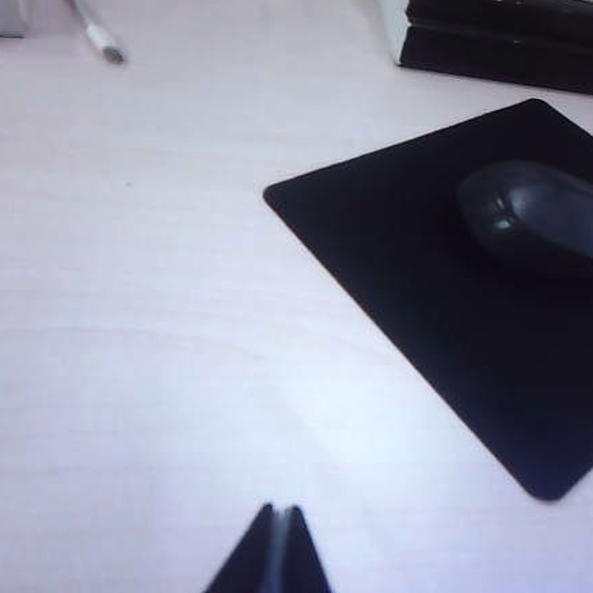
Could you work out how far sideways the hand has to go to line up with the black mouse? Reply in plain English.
Close to 0.097 meters right.
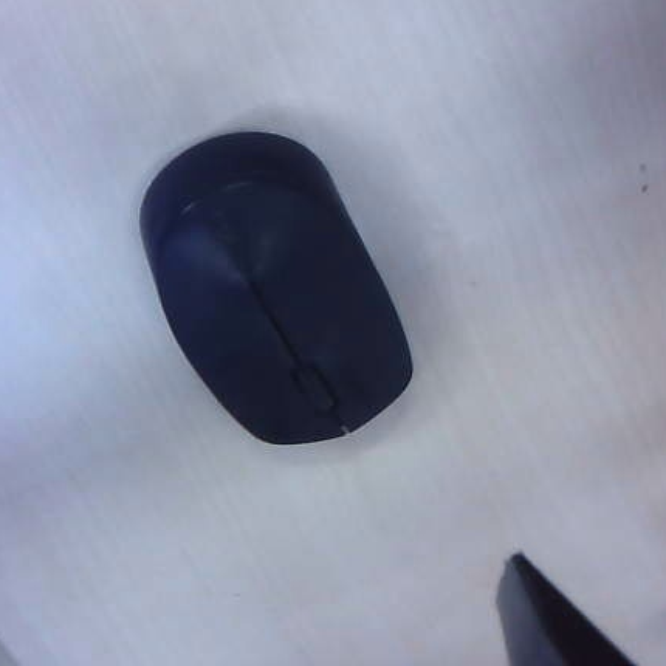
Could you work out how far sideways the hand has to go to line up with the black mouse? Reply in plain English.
Close to 0.002 meters right.
